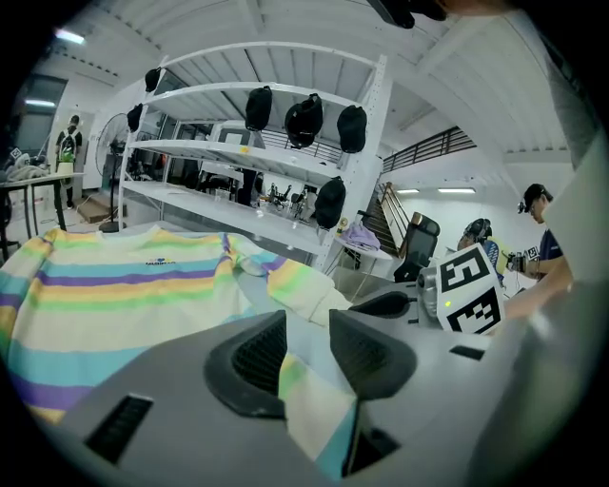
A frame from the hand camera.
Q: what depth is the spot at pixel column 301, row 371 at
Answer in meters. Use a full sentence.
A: Relative to the camera, the spot at pixel column 301, row 371 sits at a depth of 0.120 meters.
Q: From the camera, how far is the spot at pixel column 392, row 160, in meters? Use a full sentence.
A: The estimated depth of the spot at pixel column 392, row 160 from the camera is 4.737 meters.
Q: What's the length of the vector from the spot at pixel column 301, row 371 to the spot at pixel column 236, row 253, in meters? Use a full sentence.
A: As the crow flies, the spot at pixel column 301, row 371 to the spot at pixel column 236, row 253 is 0.240 meters.
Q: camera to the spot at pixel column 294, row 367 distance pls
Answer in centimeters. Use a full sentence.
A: The z-distance from the camera to the spot at pixel column 294, row 367 is 12.2 centimeters.
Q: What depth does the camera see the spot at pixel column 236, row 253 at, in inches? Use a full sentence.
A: Measured from the camera, the spot at pixel column 236, row 253 is 11.0 inches away.
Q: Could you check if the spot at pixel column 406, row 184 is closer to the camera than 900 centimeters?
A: yes
